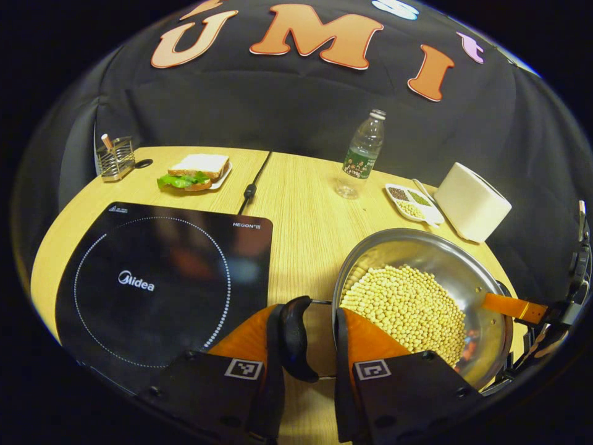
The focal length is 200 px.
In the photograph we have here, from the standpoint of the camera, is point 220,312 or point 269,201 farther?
point 269,201

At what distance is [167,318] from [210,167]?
30.8 cm

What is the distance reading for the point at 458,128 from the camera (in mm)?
410

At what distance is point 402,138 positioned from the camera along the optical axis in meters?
0.486

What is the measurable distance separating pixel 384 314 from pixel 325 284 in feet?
0.278

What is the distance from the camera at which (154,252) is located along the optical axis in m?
0.173

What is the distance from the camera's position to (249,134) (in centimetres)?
52.5

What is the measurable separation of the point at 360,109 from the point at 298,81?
0.625ft

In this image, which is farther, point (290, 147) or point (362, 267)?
point (290, 147)

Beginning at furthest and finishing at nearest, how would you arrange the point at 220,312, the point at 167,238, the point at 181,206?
the point at 181,206, the point at 167,238, the point at 220,312

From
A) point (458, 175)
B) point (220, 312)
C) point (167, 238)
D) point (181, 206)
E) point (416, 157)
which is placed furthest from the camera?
point (416, 157)

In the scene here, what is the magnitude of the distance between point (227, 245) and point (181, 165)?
25.0 cm

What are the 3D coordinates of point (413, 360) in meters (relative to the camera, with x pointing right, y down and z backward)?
(0.049, 0.067, -0.054)

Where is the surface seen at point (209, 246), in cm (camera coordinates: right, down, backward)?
(-9.5, 3.0, -19.9)

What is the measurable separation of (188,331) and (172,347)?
0.078 ft

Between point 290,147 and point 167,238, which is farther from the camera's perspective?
point 290,147

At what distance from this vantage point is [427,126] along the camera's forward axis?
0.437 meters

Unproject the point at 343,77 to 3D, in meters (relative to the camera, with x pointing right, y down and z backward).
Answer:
(0.115, -0.435, -0.377)

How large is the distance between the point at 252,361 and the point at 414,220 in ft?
1.466

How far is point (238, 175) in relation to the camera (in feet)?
1.352

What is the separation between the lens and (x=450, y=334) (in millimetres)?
152

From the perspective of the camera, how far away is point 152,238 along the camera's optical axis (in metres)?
0.185

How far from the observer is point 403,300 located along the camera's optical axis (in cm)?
19.3
